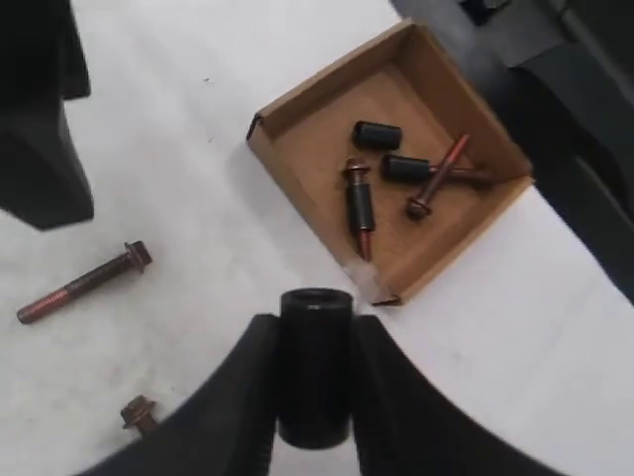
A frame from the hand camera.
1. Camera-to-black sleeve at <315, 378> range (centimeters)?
11.0
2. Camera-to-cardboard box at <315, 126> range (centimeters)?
36.5
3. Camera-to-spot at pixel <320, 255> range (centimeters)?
34.1
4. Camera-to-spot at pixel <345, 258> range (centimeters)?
33.1
